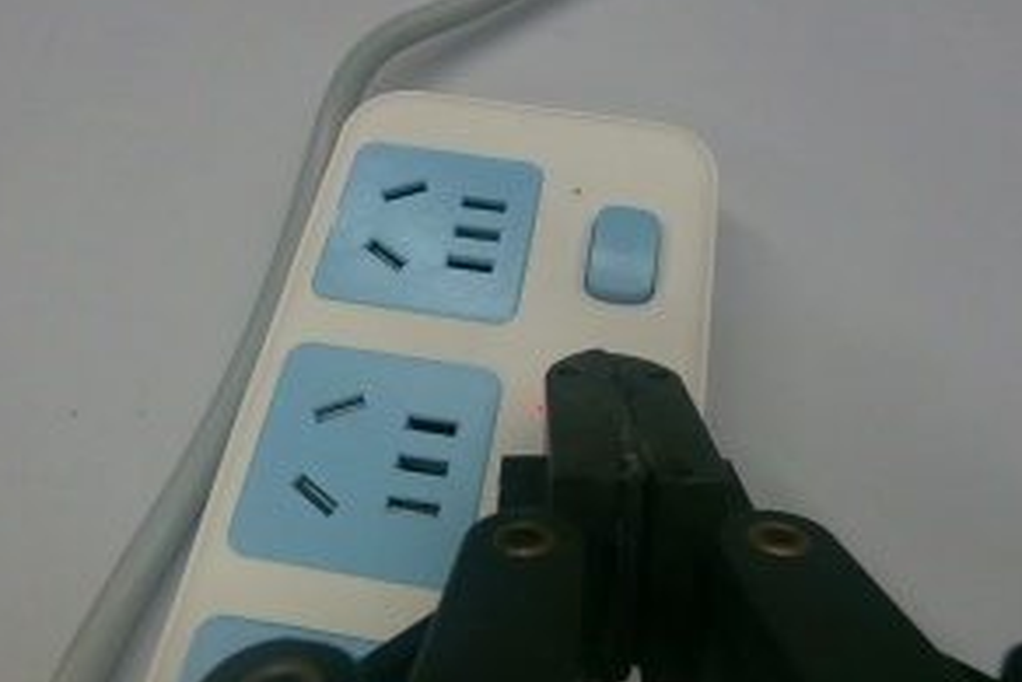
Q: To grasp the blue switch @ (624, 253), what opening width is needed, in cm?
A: 1.1 centimetres.
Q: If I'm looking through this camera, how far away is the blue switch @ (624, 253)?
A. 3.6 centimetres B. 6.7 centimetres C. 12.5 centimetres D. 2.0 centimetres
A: C
